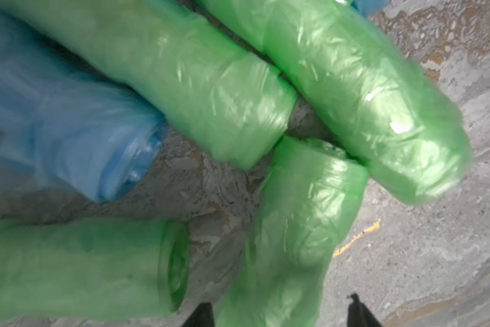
### Would the blue roll seen at <80, 132> appear on the left or right if this photo were shown mirrored?
right

### To centre the green roll seen at <93, 268> in a zoomed-in view, which direction should the image itself be dragged, right or left?
right

### If I poke the green roll seen at <93, 268> on its left side, will it slide toward the centre of the photo?
yes

